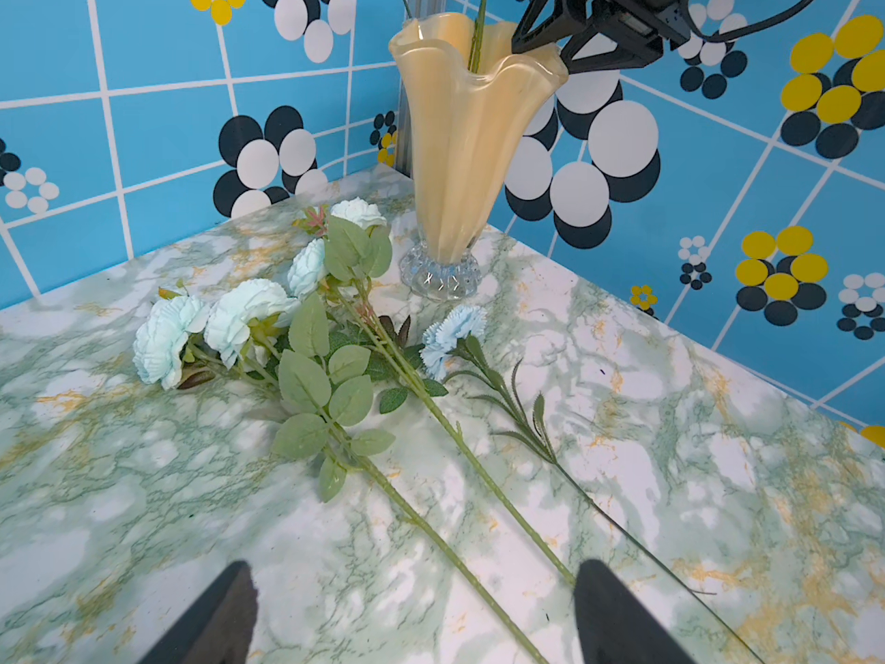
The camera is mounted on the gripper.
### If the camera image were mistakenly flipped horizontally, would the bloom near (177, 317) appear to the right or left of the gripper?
right

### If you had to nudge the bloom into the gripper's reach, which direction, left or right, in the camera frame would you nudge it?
right

